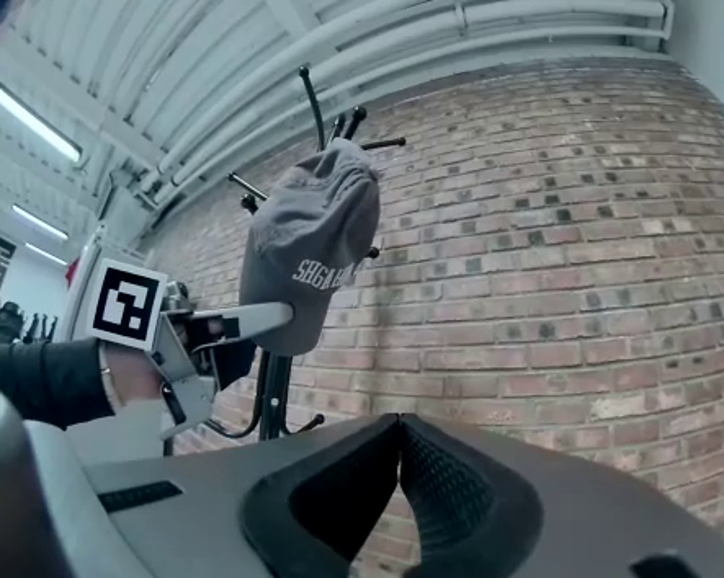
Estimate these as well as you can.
The cap located at (308, 242) lies at roughly 240 mm from the camera.
The depth of the surface at (263, 384) is 373 mm.
The depth of the surface at (612, 139) is 465 mm.
